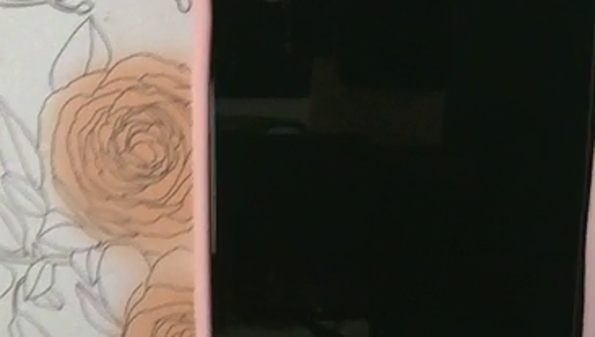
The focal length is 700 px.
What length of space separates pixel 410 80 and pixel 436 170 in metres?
0.017

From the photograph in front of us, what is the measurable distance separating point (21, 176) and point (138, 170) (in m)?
0.024

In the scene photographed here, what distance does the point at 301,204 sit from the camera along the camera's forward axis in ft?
0.433

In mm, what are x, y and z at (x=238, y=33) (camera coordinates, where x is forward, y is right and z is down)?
(126, -10, -24)

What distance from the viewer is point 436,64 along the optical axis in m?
0.125

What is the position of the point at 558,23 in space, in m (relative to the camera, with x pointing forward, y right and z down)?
(0.121, 0.047, -0.026)

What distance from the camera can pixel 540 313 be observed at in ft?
0.432

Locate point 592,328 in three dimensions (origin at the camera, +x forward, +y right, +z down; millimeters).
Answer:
(131, 57, 31)

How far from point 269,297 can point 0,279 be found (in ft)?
0.186

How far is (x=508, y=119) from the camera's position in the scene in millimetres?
126

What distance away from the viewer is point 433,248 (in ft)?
0.433

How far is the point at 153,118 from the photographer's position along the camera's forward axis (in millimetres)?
140

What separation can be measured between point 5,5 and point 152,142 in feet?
0.125

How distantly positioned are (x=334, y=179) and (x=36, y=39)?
0.064 m

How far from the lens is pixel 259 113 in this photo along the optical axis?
0.424 ft

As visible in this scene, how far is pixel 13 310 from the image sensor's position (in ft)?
0.492

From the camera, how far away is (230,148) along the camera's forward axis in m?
0.131
